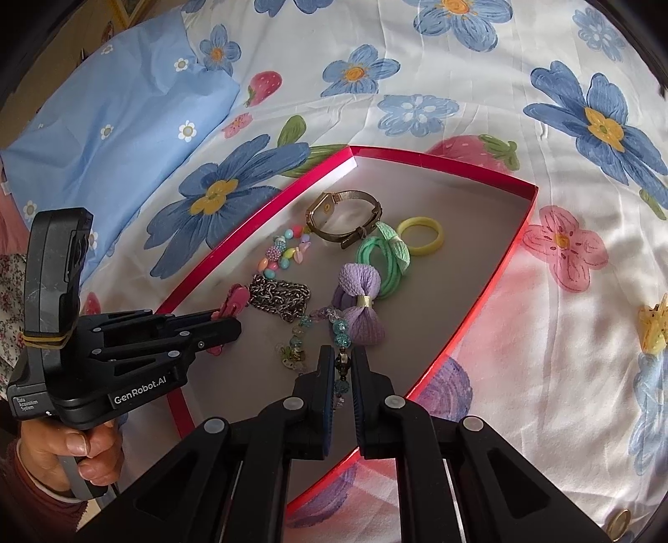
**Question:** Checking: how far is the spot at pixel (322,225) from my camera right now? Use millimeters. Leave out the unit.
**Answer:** 227

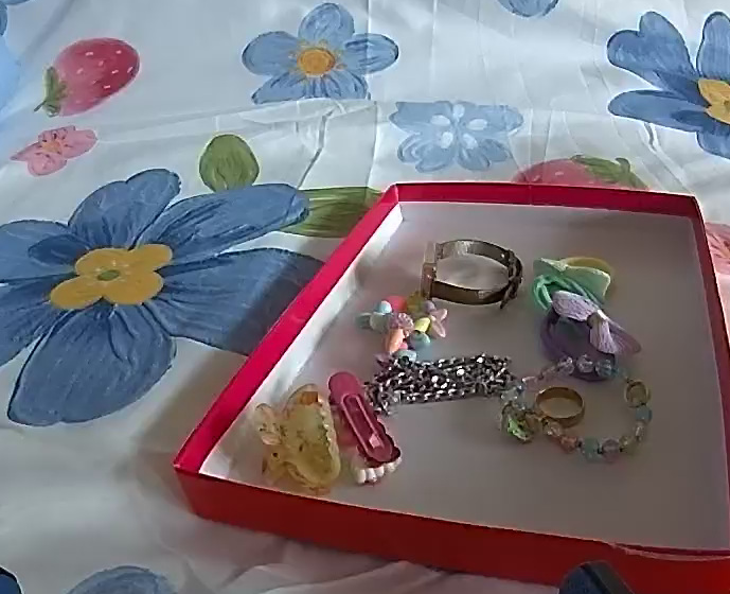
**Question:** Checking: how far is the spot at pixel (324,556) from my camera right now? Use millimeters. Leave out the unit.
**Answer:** 223

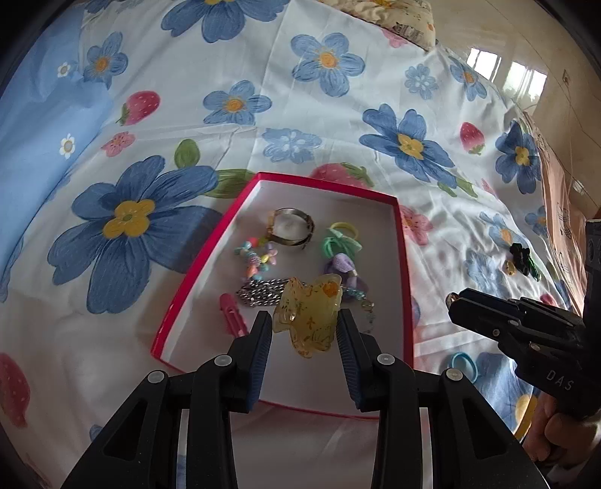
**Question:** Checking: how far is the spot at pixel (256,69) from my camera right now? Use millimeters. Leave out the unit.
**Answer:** 368

